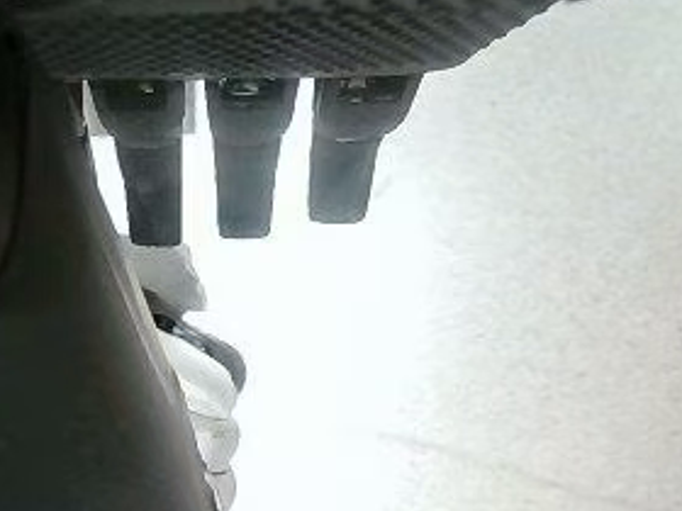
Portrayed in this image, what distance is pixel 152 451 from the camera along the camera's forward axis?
7.6 cm

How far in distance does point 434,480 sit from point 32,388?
25.71 inches

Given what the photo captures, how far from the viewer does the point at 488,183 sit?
716mm

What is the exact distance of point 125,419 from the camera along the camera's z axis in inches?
2.81

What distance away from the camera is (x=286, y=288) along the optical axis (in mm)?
694

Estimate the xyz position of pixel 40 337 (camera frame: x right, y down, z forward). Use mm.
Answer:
(-26, 7, 61)

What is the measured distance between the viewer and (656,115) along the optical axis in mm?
730

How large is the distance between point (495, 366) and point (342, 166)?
568 mm

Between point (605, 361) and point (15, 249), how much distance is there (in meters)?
0.692

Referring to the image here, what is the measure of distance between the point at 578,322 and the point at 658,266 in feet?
0.258

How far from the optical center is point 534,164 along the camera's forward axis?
721 mm

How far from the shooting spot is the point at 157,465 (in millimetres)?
77

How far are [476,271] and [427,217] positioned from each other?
0.065 m

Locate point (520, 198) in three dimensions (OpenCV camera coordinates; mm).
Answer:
(152, -46, 715)

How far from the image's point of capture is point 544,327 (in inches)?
27.53

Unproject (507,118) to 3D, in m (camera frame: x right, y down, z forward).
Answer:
(0.141, -0.117, 0.726)

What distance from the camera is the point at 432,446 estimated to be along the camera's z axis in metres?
0.680

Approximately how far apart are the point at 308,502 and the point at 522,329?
0.246 metres
